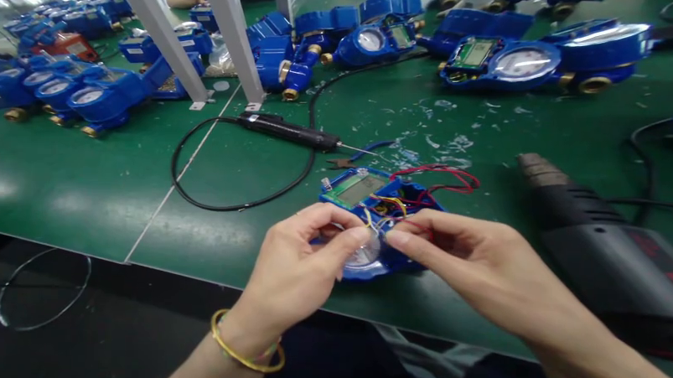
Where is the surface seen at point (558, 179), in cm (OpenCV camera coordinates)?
(24.3, -2.2, 37.6)

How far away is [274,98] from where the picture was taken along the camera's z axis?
509 millimetres

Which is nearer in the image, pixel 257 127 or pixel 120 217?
pixel 120 217

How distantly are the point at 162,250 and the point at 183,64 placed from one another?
41.7 centimetres

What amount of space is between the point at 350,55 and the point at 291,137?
0.991 feet

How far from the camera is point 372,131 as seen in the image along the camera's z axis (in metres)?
0.473

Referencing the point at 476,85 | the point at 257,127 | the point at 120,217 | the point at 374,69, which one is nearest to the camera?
the point at 120,217

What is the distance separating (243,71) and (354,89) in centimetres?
23.9

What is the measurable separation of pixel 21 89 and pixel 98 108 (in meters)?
0.248

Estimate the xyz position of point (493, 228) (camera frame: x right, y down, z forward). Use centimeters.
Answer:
(9.6, 3.0, 20.9)

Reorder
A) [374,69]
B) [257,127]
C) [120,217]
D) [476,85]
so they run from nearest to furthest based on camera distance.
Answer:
[120,217] < [257,127] < [476,85] < [374,69]

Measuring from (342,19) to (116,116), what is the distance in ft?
1.867

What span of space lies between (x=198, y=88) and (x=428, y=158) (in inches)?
18.01

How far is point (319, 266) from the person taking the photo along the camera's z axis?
0.197 meters

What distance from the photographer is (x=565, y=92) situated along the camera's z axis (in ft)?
1.768

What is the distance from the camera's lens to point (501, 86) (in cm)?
48.1

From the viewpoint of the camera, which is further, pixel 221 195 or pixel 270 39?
pixel 270 39

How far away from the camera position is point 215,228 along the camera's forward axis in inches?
14.20

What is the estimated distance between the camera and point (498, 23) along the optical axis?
503 mm

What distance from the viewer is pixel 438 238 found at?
251 mm

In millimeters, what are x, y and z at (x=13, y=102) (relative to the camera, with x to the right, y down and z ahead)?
(-694, -237, 394)

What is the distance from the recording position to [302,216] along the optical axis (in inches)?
8.41
